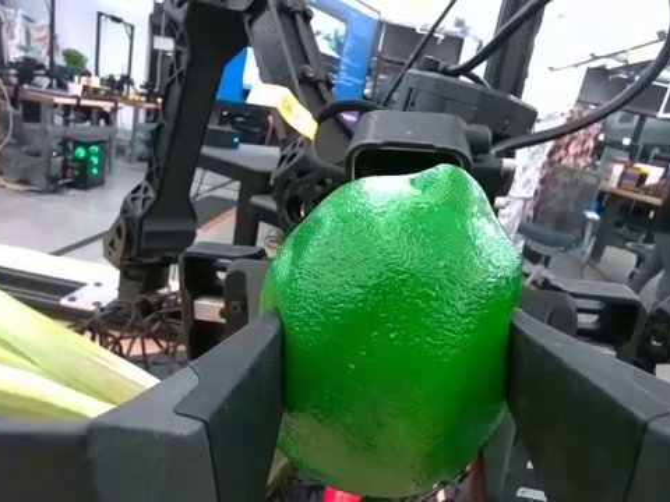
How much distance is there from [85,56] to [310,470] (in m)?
6.126

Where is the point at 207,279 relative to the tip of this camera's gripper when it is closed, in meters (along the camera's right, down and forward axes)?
(-0.071, -0.007, 0.099)

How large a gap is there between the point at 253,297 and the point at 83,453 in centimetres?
14.2

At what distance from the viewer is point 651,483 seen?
55 mm

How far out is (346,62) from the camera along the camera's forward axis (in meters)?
1.581

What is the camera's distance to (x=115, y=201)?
4320 mm

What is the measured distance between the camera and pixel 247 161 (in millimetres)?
1220

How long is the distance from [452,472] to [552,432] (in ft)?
0.106

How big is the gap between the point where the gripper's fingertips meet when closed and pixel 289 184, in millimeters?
218

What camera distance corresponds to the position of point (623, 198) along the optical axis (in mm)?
4596

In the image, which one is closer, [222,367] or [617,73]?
[222,367]

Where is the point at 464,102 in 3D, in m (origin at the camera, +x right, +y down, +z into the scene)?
(0.067, -0.077, 0.232)

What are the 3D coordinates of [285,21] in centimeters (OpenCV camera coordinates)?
(-3.9, -18.0, 35.5)

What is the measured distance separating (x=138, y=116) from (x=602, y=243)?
5.564m

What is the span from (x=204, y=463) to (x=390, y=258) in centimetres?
5.3

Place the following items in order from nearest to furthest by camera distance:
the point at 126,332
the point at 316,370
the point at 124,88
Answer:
the point at 316,370, the point at 126,332, the point at 124,88

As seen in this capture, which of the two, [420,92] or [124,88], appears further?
[124,88]

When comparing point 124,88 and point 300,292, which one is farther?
point 124,88

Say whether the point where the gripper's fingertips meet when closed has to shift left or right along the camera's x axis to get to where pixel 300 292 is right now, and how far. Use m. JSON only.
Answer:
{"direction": "left", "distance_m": 0.021}

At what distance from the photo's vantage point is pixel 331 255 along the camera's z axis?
0.100 meters

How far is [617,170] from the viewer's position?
4.729 meters

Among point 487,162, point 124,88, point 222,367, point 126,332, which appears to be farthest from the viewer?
point 124,88

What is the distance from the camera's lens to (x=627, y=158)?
4928 mm

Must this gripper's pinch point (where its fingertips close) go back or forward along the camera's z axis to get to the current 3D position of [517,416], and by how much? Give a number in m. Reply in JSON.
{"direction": "back", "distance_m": 0.019}

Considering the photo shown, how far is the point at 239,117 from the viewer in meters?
1.374

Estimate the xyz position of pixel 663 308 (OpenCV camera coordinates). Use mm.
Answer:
(383, 67, 510)

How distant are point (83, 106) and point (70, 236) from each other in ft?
7.371
